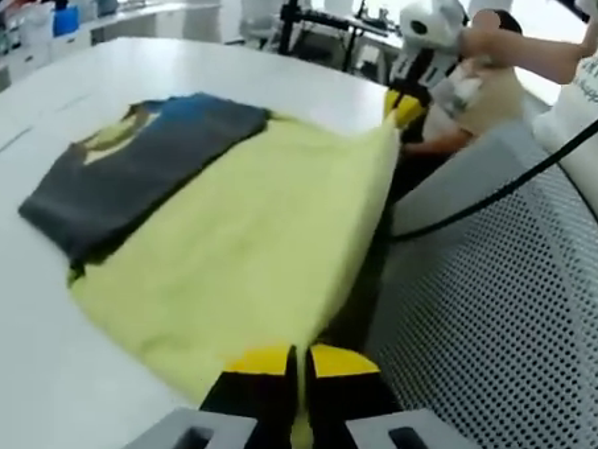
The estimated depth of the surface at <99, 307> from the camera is 16cm.
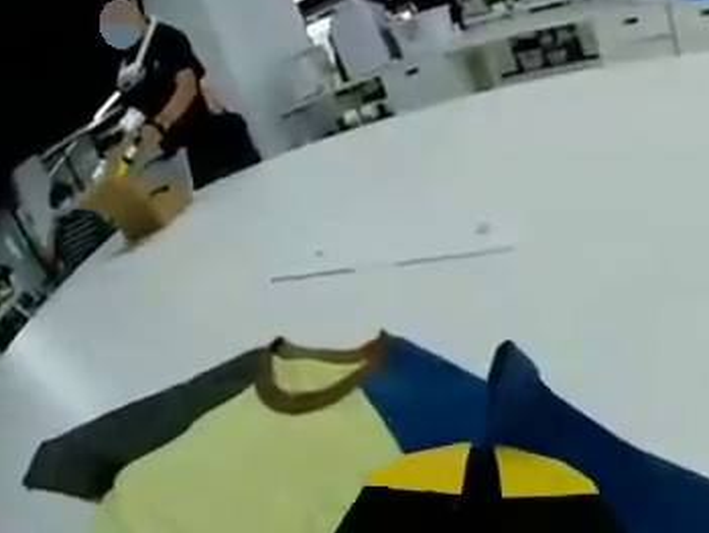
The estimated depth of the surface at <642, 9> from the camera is 142cm.
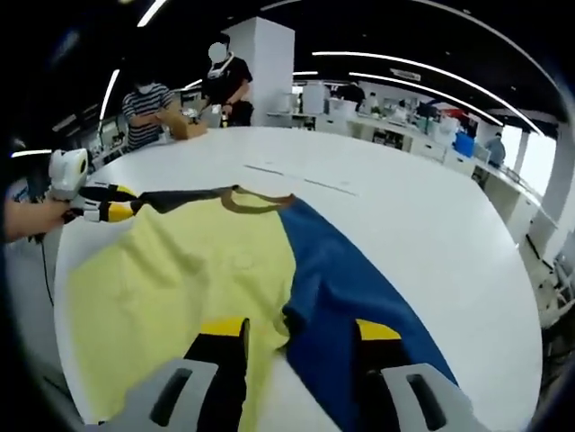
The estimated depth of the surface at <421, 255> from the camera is 22cm.
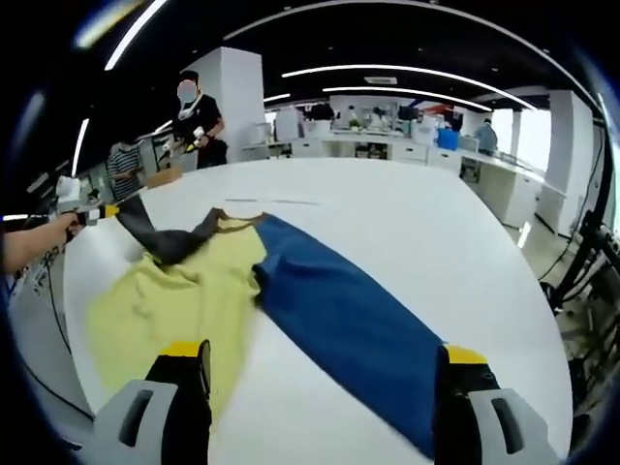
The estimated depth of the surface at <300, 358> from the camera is 17cm.
